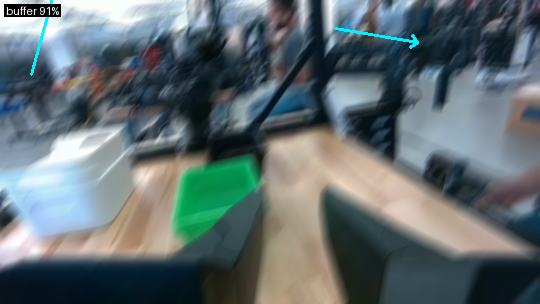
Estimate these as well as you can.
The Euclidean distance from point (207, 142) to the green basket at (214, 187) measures 12 inches.
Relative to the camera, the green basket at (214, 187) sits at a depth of 18 inches.
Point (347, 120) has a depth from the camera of 35 inches.
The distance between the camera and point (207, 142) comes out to 30 inches.
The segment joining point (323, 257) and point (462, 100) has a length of 166 inches.
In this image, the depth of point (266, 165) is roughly 24 inches.
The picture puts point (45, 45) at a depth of 136 inches.
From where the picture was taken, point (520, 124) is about 99 inches away.
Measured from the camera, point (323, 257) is 13 inches away.
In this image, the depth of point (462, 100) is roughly 143 inches.
